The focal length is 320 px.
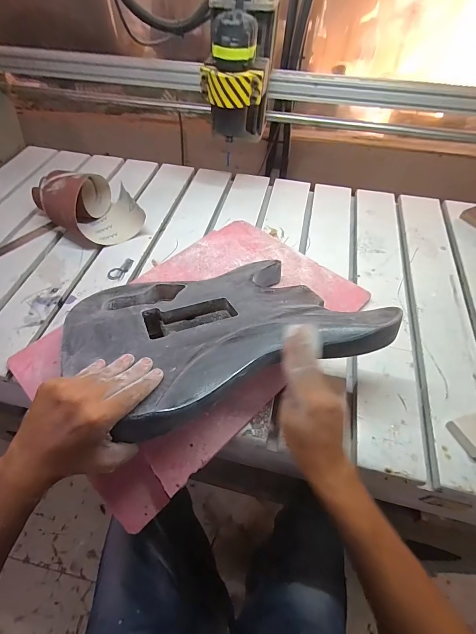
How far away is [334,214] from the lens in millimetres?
783

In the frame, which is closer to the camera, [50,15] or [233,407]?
[233,407]

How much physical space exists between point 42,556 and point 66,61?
148.2 centimetres

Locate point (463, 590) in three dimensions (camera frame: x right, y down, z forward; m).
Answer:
(0.668, 0.823, 0.938)

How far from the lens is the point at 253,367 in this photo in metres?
0.387

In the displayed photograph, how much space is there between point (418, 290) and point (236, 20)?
0.554m

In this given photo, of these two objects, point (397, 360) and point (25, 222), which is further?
point (25, 222)

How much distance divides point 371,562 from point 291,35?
98.1cm

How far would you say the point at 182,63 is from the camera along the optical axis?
101.1 centimetres

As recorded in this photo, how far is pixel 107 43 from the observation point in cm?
110.8

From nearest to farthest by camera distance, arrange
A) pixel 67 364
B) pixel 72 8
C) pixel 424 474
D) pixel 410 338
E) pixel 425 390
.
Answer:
pixel 67 364 → pixel 424 474 → pixel 425 390 → pixel 410 338 → pixel 72 8

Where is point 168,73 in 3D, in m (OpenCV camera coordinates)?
(-0.222, -0.743, 1.028)

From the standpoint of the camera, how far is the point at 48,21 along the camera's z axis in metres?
1.022

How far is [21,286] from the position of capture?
1.897 ft

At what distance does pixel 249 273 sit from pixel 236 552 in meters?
0.956

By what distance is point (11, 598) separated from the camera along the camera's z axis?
0.840m

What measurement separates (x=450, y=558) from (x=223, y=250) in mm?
773

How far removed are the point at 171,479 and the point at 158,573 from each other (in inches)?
10.99

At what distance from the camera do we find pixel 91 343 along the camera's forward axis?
0.399m

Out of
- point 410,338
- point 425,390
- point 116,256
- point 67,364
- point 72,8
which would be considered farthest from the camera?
point 72,8

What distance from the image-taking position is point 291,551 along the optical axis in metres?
0.553

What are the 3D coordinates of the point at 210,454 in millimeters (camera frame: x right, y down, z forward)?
(-38, 183, 402)

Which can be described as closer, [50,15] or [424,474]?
[424,474]
